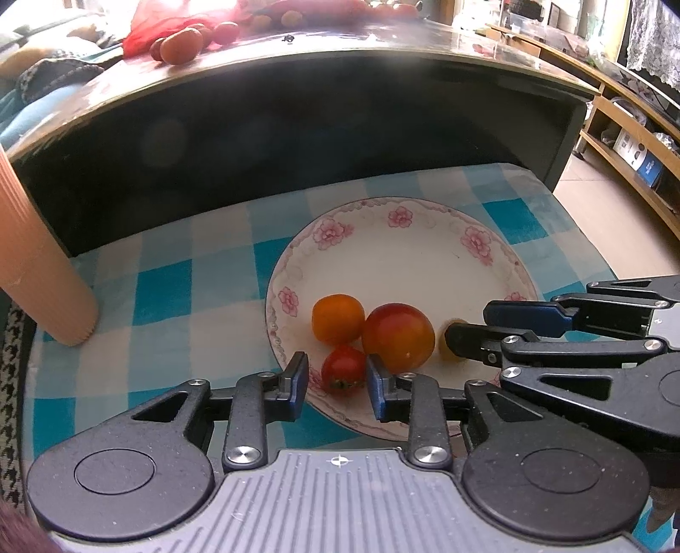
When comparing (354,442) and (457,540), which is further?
(354,442)

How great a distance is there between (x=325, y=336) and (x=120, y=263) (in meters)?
0.218

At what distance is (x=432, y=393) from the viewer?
9.5 centimetres

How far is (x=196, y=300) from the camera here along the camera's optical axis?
0.234m

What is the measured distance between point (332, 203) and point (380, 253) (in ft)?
0.246

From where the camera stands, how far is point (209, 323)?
223 mm

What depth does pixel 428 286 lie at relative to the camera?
9.08 inches

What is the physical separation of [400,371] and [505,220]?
20.2 cm

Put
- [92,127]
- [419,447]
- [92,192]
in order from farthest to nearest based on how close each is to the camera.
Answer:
[92,192] → [92,127] → [419,447]

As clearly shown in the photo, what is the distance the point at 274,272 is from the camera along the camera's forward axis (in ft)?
0.680

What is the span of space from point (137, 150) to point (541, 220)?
38.5cm

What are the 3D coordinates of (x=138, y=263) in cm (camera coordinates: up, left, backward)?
(2.3, 18.7, -25.4)

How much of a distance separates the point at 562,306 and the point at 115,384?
0.297 metres

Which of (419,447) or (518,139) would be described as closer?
(419,447)

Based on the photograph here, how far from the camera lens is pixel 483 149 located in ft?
0.987

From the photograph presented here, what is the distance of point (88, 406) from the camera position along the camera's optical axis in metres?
0.175

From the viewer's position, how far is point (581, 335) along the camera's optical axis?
20.9cm

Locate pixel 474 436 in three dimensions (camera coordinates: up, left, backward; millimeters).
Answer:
(-42, -38, -78)

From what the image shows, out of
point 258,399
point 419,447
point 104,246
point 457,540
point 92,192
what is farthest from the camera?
point 104,246

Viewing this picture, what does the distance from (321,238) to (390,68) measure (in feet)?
0.486

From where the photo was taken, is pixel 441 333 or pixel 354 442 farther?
pixel 441 333

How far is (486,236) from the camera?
0.227 m

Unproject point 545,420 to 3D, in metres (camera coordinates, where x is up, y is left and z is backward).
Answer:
(-0.033, -0.052, -0.063)
